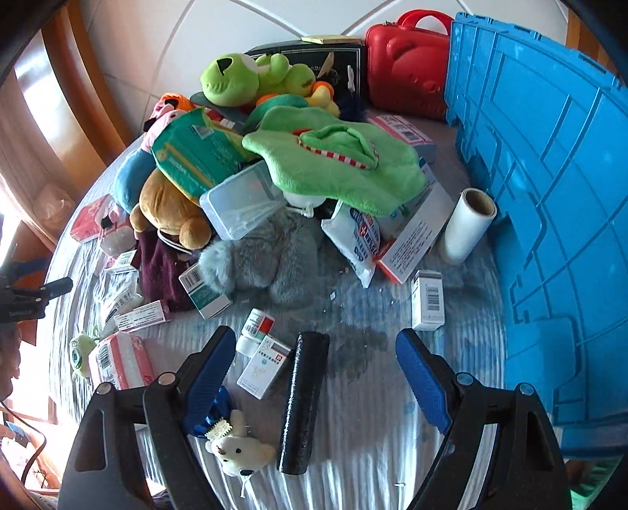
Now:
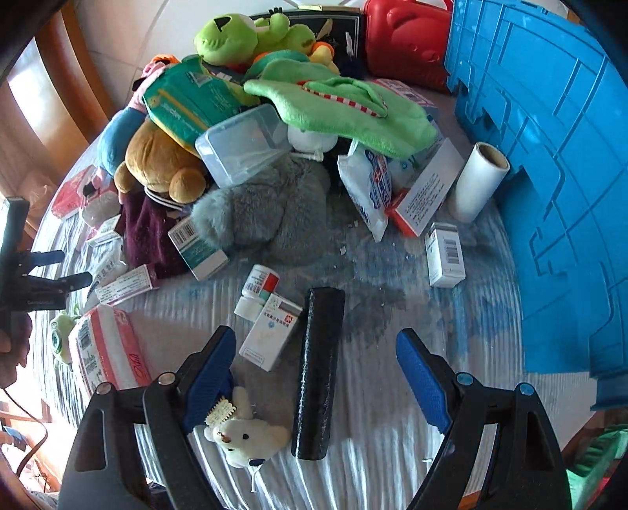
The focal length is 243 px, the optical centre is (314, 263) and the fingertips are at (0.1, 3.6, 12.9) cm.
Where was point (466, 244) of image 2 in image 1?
[453, 286]
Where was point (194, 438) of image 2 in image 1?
[194, 441]
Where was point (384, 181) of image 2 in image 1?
[371, 233]
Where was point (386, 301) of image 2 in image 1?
[369, 343]
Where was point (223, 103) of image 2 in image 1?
[225, 154]
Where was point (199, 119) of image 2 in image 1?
[202, 174]
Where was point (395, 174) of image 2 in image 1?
[383, 223]
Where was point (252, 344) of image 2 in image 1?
[248, 377]
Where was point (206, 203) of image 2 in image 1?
[211, 254]
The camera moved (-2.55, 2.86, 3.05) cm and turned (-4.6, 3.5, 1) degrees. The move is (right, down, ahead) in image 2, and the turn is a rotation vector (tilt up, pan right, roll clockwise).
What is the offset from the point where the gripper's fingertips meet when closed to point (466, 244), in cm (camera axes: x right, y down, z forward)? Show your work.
Match in image 1: (453, 286)
Lens distortion: too large to triangulate
Estimated depth ≈ 25.9 cm
Right of the camera ≈ 19.1 cm
Down from the camera ≈ -2.5 cm
Offset = (right, down, depth) - fingertips = (19.1, -2.5, 25.9) - (0.1, 3.6, 12.9) = (19.0, -6.1, 13.0) cm
Between the fingers? no
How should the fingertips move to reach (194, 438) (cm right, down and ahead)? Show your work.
Match in image 1: (194, 441)
Lens distortion: too large to triangulate
Estimated depth ≈ 16.9 cm
Right of the camera ≈ -11.6 cm
Down from the camera ≈ 17.0 cm
Offset = (right, down, depth) - fingertips = (-11.6, 17.0, 16.9) - (0.1, 3.6, 12.9) = (-11.7, 13.4, 4.0) cm
Between the fingers? no
